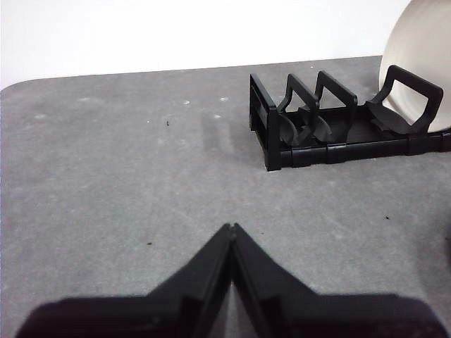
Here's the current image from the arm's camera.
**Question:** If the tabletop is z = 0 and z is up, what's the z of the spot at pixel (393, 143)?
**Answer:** Its height is 1.8 cm.

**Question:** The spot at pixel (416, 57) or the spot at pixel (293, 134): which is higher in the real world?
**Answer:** The spot at pixel (416, 57) is higher.

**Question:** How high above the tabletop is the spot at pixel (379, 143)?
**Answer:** It's 2.0 cm up.

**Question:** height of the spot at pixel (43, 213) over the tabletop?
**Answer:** Its height is 0.0 cm.

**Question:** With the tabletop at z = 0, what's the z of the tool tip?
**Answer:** The tips are 12.3 cm up.

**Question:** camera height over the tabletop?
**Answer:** The camera is at 21.6 cm.

